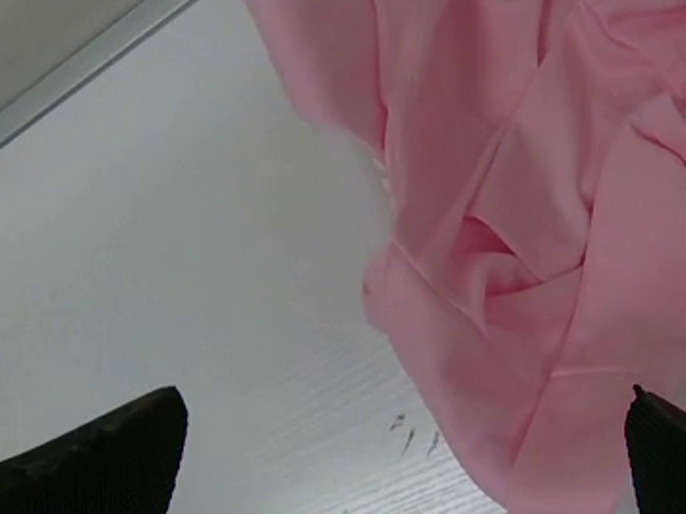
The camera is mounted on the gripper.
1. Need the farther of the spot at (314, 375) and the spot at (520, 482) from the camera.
spot at (314, 375)
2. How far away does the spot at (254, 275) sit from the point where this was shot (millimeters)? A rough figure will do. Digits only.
444
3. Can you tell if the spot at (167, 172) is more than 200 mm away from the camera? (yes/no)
yes
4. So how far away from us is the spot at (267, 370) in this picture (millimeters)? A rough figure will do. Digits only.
431
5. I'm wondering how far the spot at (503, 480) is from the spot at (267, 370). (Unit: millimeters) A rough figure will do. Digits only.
199
